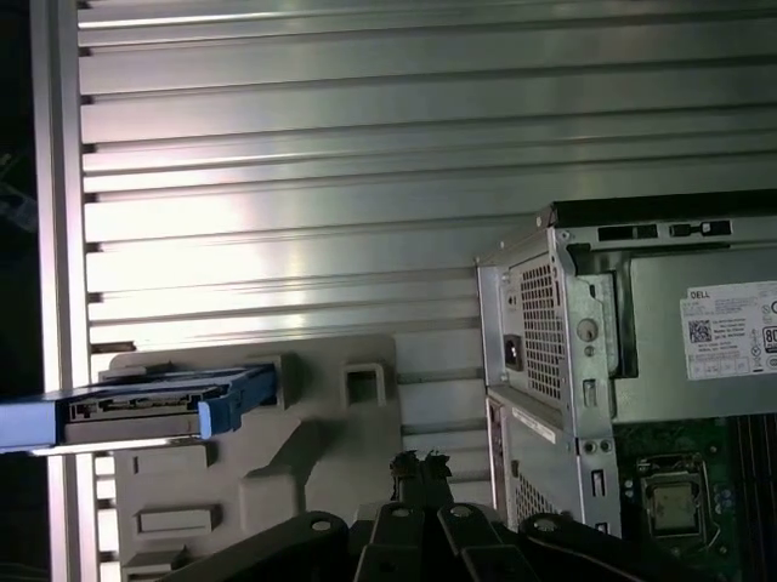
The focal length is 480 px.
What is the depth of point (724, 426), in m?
0.357
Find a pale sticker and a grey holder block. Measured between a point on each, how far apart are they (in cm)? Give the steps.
Pale sticker: at (730, 320), depth ≈ 22.0 cm
Grey holder block: at (185, 521), depth ≈ 34.9 cm
Offset across the image ≈ 34.4 cm
Depth offset = 34.9 − 22.0 = 12.9 cm
Total distance = √(offset across the image² + depth offset²) = √(34.4² + 12.9²) = 36.7 cm
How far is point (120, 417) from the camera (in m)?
0.217
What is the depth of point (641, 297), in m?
0.219
